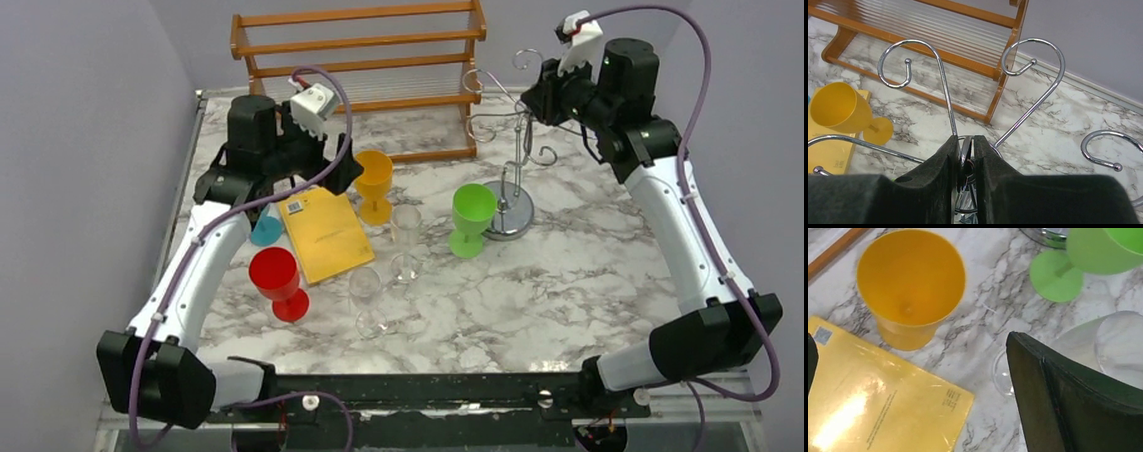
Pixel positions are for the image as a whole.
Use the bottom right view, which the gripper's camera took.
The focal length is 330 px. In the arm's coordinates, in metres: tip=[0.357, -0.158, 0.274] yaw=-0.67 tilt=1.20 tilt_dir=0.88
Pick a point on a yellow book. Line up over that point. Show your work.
Yellow book: at (874, 421)
Where the gripper would land: (905, 383)
Gap right in the image ~ -0.034 m
Gap up in the image ~ -0.041 m
Image right, in the arm's axes = (cos(yaw), sin(yaw)) = (cos(-0.67), sin(-0.67)) = (0.784, -0.621)
Image up, in the arm's axes = (-sin(yaw), cos(yaw)) = (0.621, 0.784)
Move = gap right * image right + gap up * image up = -0.034 * (0.784, -0.621) + (-0.041) * (0.621, 0.784) = (-0.052, -0.011) m
Target = tip + move = (0.357, -0.158) + (-0.052, -0.011) = (0.305, -0.169) m
Length of the move = sqrt((-0.052)**2 + (-0.011)**2) = 0.053 m
Lined up already (within 0.02 m)? 0.053 >= 0.02, so no
